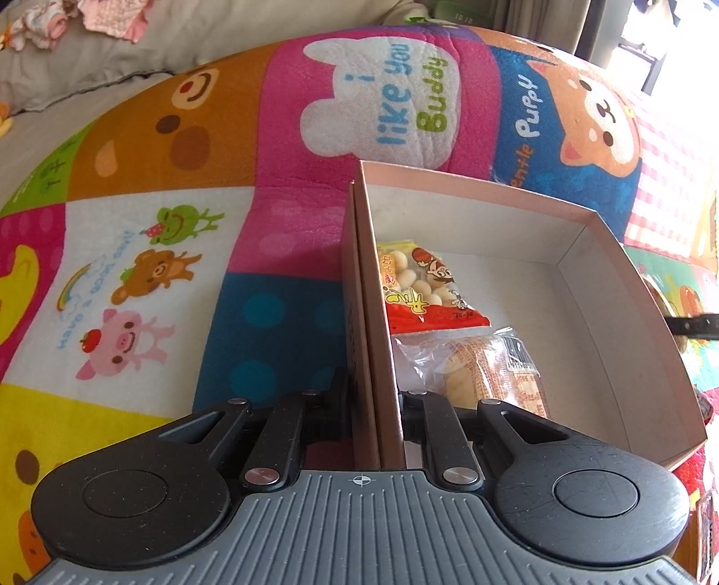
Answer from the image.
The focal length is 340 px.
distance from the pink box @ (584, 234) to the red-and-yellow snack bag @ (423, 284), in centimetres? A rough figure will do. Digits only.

15

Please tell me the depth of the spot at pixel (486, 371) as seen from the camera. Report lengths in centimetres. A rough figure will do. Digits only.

14

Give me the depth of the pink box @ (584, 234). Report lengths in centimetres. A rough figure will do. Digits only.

23

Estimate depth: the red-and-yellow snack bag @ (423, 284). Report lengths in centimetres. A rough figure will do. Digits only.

19

